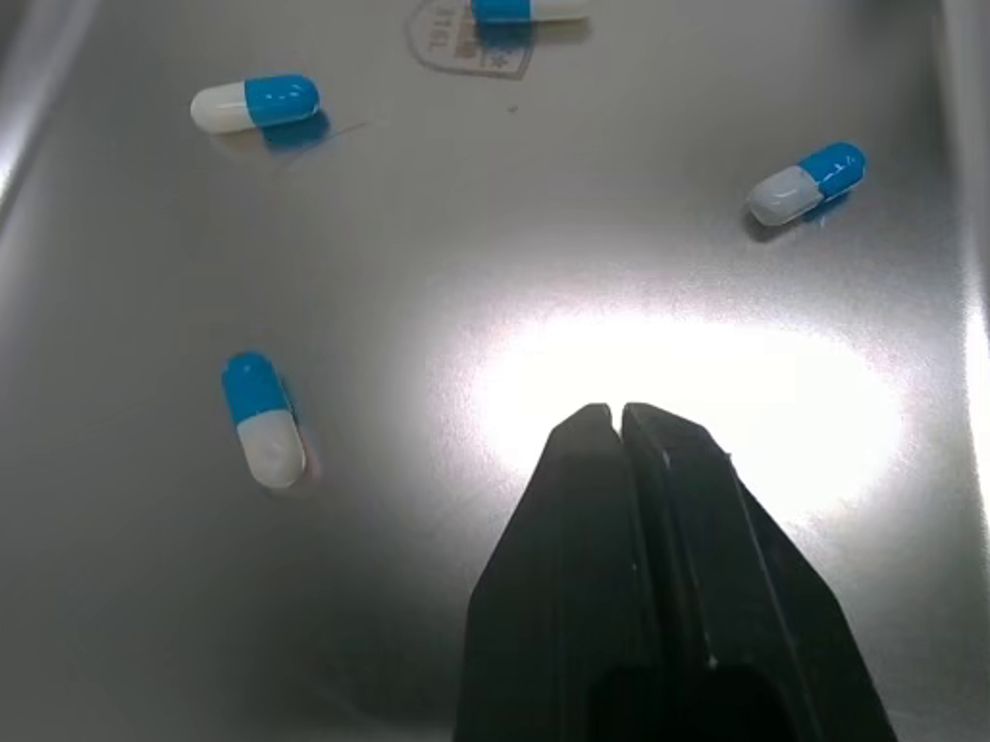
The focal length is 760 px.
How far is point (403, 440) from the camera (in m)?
0.108
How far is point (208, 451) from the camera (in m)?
0.108
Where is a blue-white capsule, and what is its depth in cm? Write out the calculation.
Location: (255, 394)
Edges: (242, 356), (286, 487)
Apparent size = √((286 - 242)² + (487 - 356)²) = 138 px
Physical size ≈ 2.0 cm
Depth = focal length · physical size / apparent size = 760 · 2.0 / 138 = 11.0 cm
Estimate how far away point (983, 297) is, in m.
0.113
